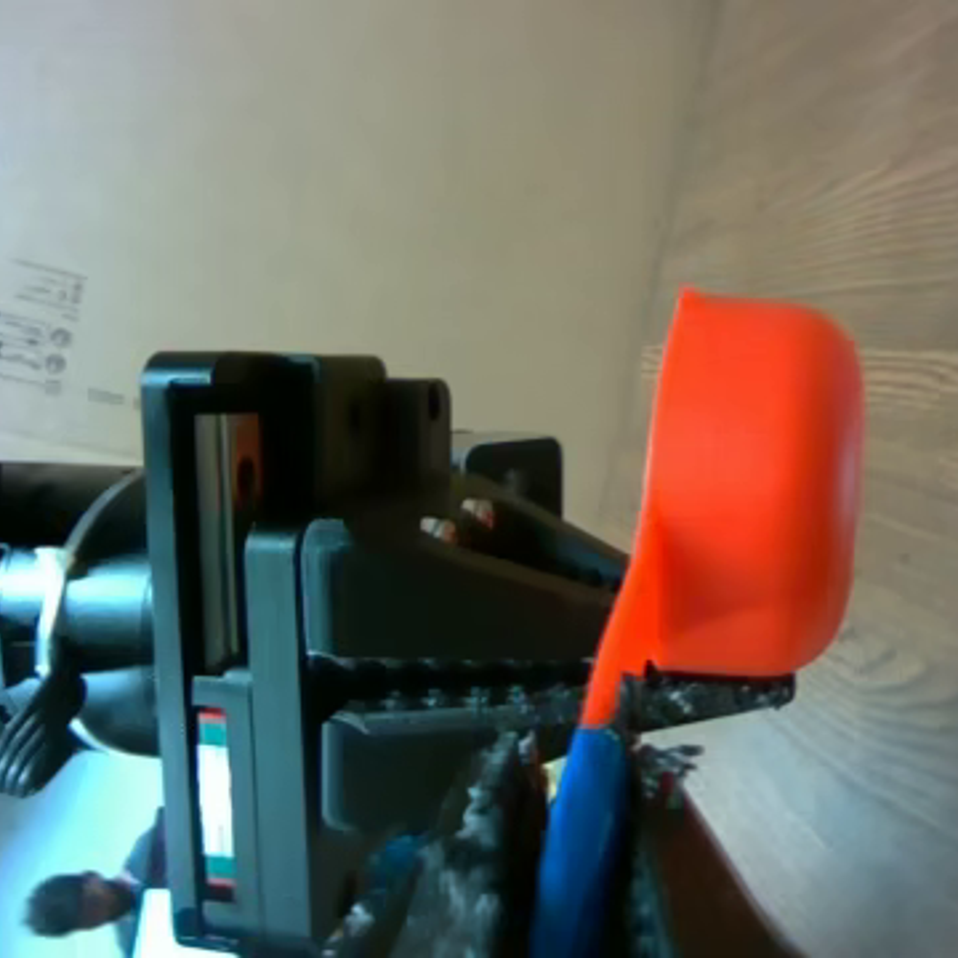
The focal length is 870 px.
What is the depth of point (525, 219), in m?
0.856
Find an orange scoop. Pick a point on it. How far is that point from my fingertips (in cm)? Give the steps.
Where the fingertips would meet: pixel (590, 792), depth ≈ 9.5 cm
Orange scoop: pixel (733, 602), depth ≈ 12.0 cm
Forward = object depth − fingertip depth = 12.0 − 9.5 = 2.5 cm
Right of the fingertips ≈ 2.0 cm
Down from the fingertips ≈ -1.7 cm
Total distance = √(forward² + right² + down²) = √(2.5² + 2.0² + (-1.7)²) = 3.6 cm
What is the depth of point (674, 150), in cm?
89.8
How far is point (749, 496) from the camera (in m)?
0.117
